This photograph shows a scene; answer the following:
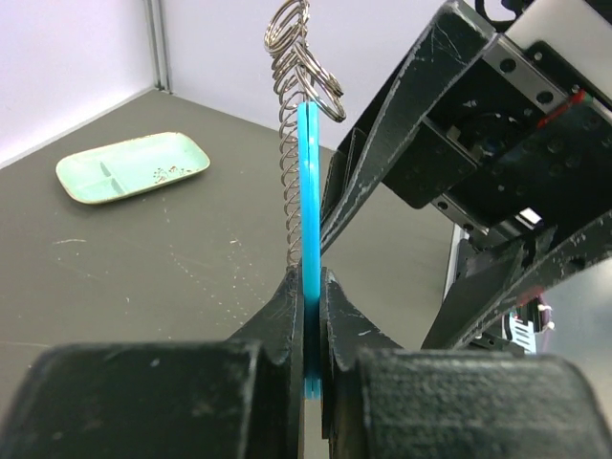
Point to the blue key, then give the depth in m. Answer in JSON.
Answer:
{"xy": [308, 190], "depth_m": 0.096}

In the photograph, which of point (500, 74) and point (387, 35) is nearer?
point (500, 74)

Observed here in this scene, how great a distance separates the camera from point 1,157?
0.606m

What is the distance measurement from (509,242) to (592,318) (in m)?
0.492

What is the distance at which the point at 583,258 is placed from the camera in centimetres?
15.3

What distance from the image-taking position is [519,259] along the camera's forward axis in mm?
170

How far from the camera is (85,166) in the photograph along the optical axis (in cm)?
59.6

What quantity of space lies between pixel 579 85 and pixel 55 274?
1.788ft

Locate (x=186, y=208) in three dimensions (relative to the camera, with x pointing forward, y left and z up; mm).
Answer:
(584, 194, 33)

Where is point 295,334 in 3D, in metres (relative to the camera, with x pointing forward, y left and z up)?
(0.084, 0.004, -0.023)

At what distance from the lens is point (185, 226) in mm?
558

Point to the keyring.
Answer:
(289, 163)

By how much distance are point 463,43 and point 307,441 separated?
37.5 centimetres

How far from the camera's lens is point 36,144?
25.48 inches

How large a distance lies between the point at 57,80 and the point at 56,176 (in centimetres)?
19.5

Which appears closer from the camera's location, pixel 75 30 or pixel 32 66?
pixel 32 66

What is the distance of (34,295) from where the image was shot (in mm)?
440

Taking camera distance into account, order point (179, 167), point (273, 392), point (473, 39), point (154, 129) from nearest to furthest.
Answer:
point (273, 392) < point (473, 39) < point (179, 167) < point (154, 129)

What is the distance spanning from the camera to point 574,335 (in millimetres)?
522
